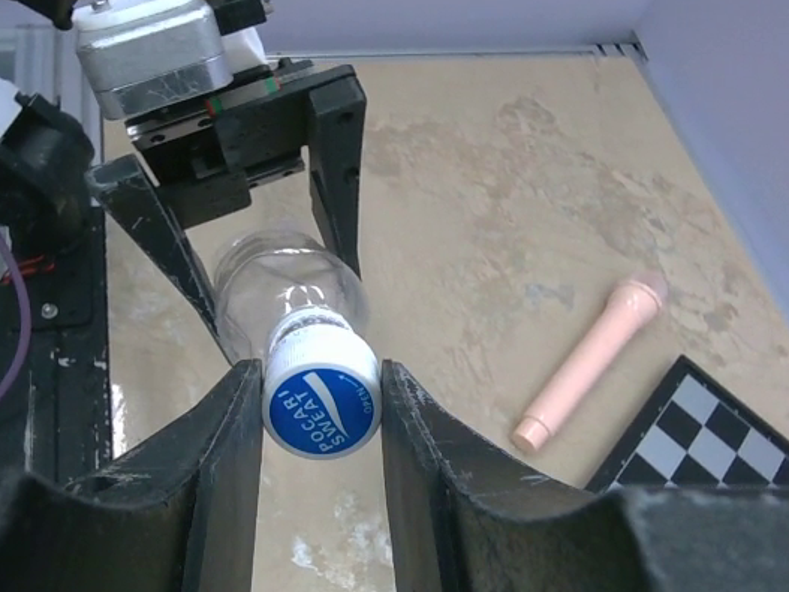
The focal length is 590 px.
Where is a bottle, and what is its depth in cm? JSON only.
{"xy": [309, 325], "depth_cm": 14.7}
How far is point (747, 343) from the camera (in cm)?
61.4
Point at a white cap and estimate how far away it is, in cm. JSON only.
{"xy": [322, 375], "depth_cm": 13.1}
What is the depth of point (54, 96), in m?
0.637
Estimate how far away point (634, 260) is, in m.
0.645
